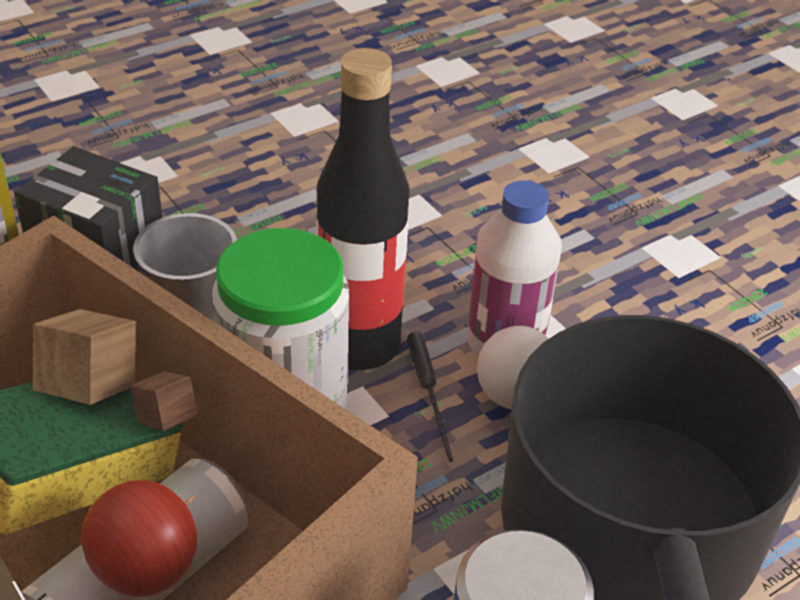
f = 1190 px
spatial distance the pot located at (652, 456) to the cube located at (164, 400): 324mm
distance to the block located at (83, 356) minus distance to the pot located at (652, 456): -118mm
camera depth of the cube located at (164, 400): 667mm
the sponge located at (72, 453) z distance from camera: 645mm
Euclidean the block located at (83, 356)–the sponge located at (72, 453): 56mm
